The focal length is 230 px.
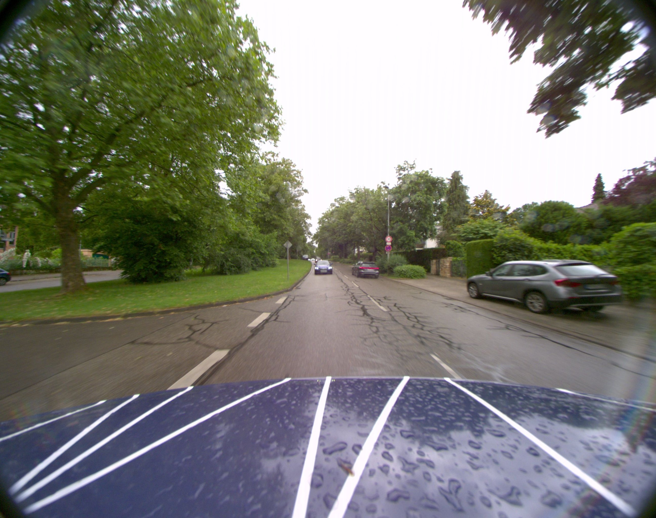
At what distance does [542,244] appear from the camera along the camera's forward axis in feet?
45.1

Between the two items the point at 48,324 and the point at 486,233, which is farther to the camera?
the point at 486,233

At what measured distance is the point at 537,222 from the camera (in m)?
13.6

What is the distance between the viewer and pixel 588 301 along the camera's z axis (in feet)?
19.0

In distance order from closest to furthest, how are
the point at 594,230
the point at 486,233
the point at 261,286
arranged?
the point at 261,286 → the point at 594,230 → the point at 486,233

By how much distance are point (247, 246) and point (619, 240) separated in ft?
86.8

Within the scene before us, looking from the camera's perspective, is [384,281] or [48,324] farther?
[384,281]

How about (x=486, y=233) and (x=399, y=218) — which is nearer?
(x=486, y=233)

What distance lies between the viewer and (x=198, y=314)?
7421 millimetres

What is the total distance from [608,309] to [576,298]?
28.5 inches

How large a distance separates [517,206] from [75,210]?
8512 cm

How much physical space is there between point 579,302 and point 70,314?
14345mm

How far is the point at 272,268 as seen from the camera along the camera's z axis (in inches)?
1175

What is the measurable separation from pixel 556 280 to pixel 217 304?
1027cm

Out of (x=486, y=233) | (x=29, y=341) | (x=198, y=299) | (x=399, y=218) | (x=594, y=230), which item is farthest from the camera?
(x=399, y=218)

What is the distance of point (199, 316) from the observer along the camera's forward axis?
719cm

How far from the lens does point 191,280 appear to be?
17938mm

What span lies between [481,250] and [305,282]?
1150cm

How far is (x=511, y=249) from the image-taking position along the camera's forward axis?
41.6ft

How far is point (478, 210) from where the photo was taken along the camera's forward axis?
1361 inches

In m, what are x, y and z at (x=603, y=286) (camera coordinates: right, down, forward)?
(7.05, 0.64, 5.91)

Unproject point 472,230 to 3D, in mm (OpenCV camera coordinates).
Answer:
(11553, -2516, 18585)

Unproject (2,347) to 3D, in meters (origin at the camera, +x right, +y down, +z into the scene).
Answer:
(-7.01, 1.83, 4.94)
